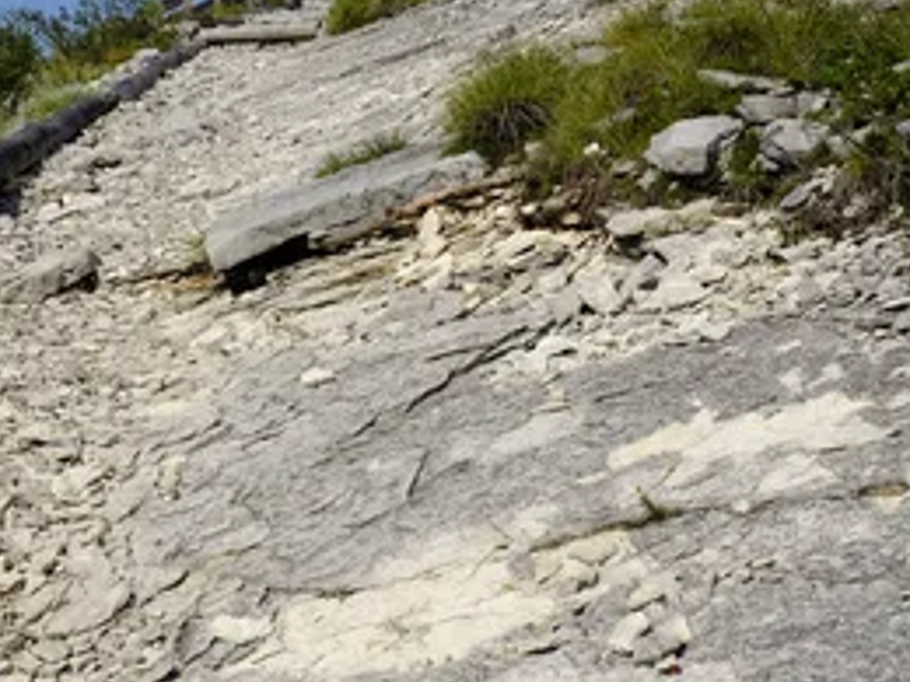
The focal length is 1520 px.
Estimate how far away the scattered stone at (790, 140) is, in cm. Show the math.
Edge pixels: (759, 138), (828, 138)
Real size ≈ 30.8 cm
Size in the image = 828 - 759 = 69 px
Depth = focal length × real size / size in the image = 1520 × 30.8 / 69 = 678.5 cm
